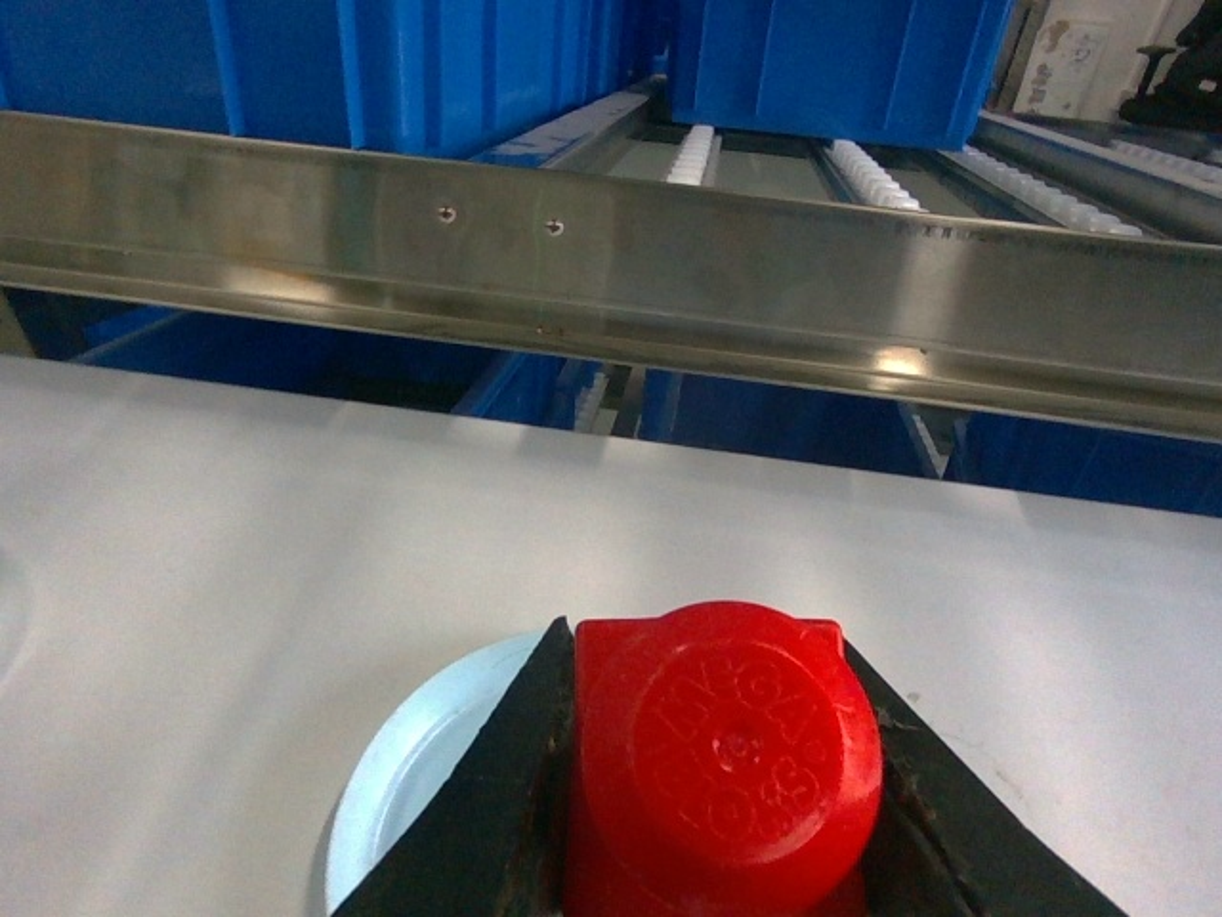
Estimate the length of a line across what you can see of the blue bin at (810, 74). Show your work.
Actual size ≈ 32.5 cm
Opposite edges: (671, 74), (990, 74)
Size in pixels = 990 - 671 = 319 px
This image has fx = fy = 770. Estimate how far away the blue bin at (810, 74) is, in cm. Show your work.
Depth = focal length * actual size / size in pixels = 770 * 32.5 / 319 = 78.4 cm
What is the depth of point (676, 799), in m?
0.06
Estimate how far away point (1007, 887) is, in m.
0.06
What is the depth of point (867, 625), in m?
0.40
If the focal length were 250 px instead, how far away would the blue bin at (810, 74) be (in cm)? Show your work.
Depth = focal length * actual size / size in pixels = 250 * 32.5 / 319 = 25.5 cm
